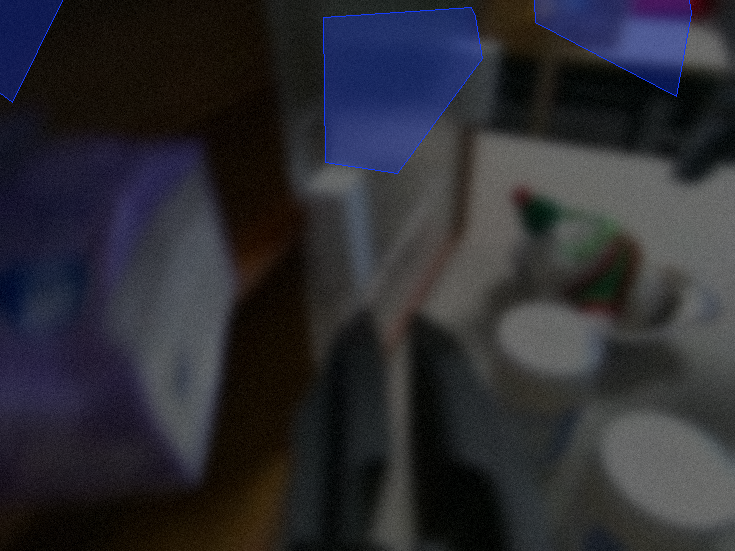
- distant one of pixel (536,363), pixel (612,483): Pixel (536,363)
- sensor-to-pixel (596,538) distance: 0.238 meters
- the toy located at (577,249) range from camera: 0.416 meters
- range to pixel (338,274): 0.261 meters
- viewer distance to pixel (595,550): 0.240 meters
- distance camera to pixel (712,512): 0.206 meters
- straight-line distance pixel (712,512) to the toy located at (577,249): 0.241 meters
